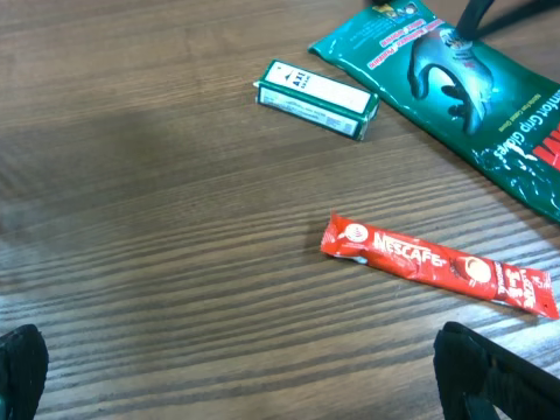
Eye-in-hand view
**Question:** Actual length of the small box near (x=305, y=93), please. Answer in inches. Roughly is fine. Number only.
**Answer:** 4

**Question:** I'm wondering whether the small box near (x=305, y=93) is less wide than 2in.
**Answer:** yes

